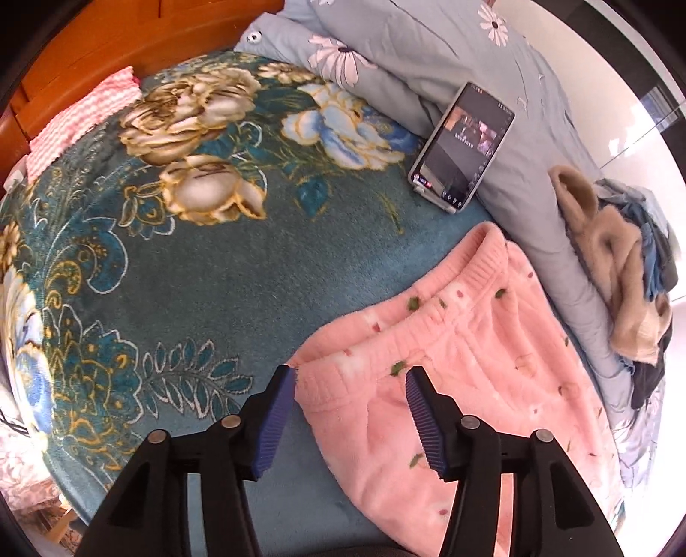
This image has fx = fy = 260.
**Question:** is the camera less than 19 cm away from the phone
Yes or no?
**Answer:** no

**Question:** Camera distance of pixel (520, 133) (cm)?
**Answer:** 24.0

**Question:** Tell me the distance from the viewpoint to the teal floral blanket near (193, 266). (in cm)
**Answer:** 19.6

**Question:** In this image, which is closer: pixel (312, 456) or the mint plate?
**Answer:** not found

